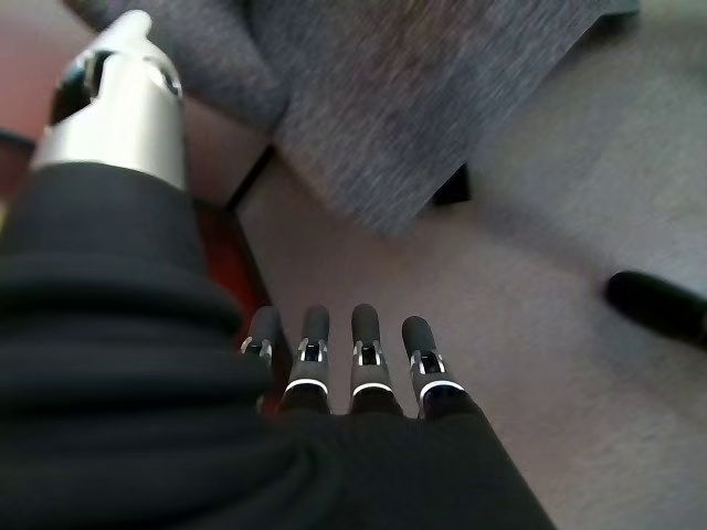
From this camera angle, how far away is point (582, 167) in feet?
2.077

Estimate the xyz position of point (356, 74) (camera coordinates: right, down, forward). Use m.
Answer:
(0.037, -0.203, 0.428)

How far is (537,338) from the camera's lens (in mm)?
604

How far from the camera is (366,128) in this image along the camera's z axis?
0.404 m

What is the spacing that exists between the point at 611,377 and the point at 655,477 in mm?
130

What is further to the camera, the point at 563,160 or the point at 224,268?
the point at 224,268

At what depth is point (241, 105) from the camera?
0.505m

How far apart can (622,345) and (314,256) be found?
0.669 meters

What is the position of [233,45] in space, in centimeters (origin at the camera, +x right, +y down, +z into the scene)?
(-14.3, -30.5, 55.5)

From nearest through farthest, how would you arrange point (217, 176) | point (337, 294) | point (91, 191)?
point (91, 191)
point (337, 294)
point (217, 176)

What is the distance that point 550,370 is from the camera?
1.907ft

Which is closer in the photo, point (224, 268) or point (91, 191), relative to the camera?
point (91, 191)

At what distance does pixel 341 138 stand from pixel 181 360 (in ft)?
1.311

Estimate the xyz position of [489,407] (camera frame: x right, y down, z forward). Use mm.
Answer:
(288, 292, 621)

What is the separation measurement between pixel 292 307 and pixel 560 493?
669 mm

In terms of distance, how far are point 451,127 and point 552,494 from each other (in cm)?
57.0

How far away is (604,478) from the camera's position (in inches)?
20.02

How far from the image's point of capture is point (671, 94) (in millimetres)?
583

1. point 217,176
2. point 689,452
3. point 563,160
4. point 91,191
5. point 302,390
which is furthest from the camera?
point 217,176

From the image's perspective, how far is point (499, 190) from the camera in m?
0.705

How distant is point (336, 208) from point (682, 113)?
23.44 inches

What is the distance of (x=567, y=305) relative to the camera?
0.591 metres
